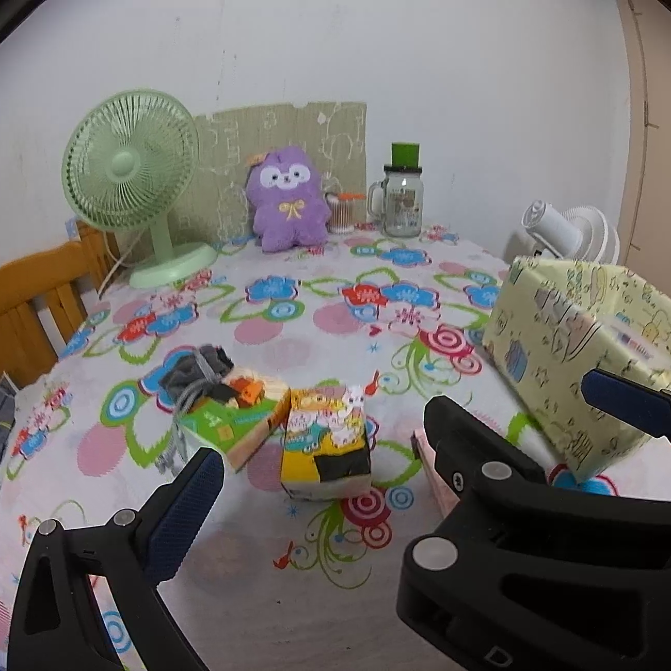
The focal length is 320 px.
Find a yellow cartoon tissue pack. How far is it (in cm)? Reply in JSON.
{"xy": [326, 452], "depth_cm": 18.0}
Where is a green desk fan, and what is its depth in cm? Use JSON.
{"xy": [131, 157], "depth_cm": 28.1}
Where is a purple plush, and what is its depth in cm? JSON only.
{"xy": [283, 189], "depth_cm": 49.2}
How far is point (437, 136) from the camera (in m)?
0.593
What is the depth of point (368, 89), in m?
0.493
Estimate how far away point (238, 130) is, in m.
0.482
